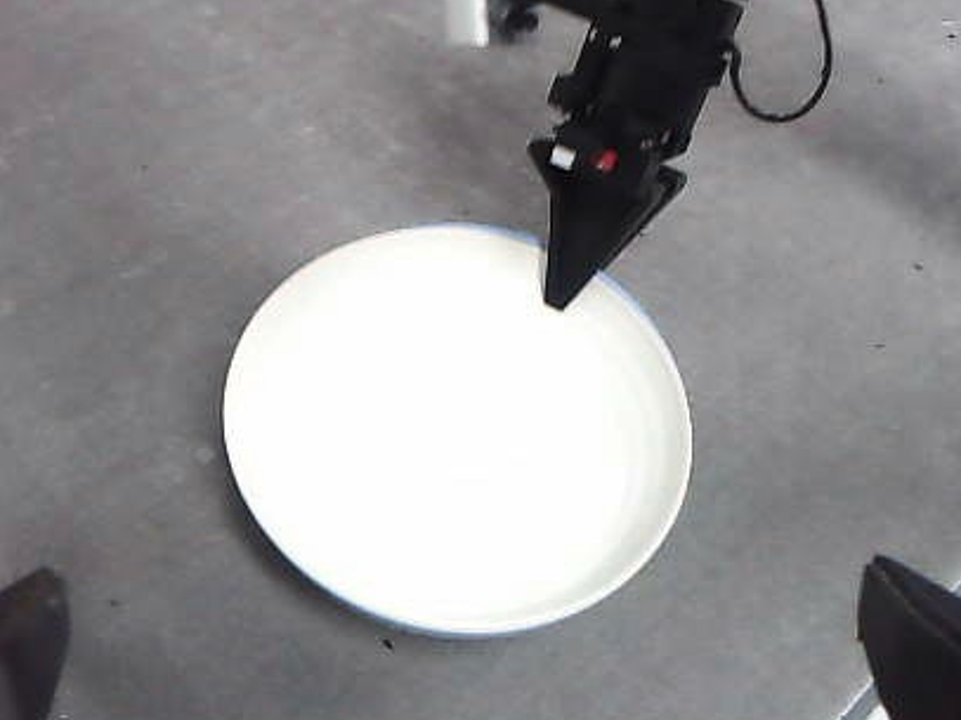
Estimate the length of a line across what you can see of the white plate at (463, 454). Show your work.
Physical span ~ 21.7 cm
Edges: (252, 323), (661, 534)
Span in pixels = sqrt((661 - 252)**2 + (534 - 323)**2) = 460 px
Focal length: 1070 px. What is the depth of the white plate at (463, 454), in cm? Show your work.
Depth = focal length * physical span / span in pixels = 1070 * 21.7 / 460 = 50.5 cm
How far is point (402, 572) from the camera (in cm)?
47.2
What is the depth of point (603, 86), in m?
0.45
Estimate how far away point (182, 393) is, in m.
0.55
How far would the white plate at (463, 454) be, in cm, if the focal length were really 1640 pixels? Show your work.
Depth = focal length * physical span / span in pixels = 1640 * 21.7 / 460 = 77.4 cm
